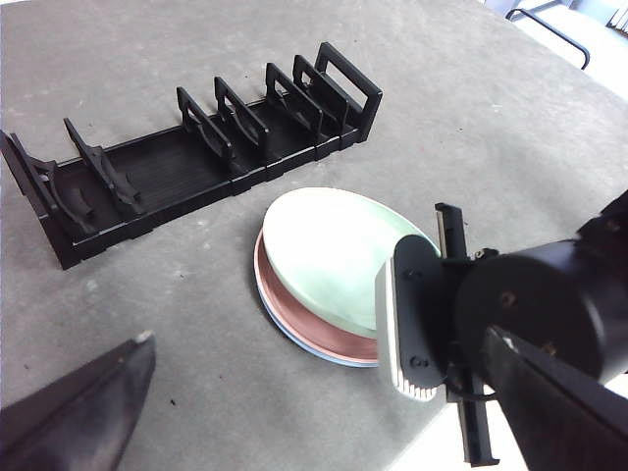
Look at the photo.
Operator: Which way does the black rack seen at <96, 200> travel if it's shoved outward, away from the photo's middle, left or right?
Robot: Left.
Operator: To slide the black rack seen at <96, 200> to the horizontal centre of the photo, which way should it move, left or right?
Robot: Right.
